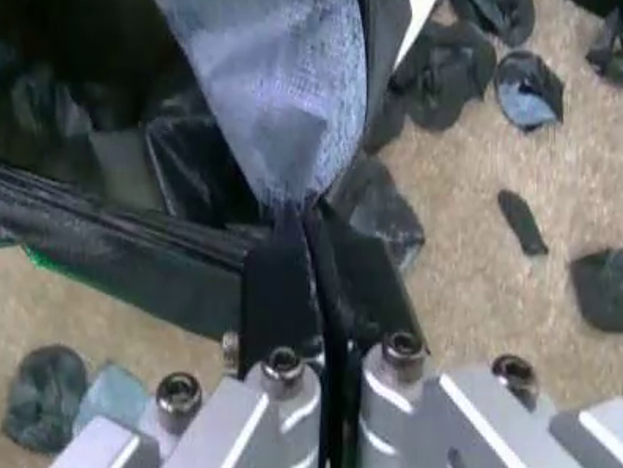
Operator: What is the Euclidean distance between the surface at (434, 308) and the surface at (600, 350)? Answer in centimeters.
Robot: 14.2
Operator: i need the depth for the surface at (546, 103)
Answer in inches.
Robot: 20.2
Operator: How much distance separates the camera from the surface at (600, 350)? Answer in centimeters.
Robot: 46.2
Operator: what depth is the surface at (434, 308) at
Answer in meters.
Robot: 0.449
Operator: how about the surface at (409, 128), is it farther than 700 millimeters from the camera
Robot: no
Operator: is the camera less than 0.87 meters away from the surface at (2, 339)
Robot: yes
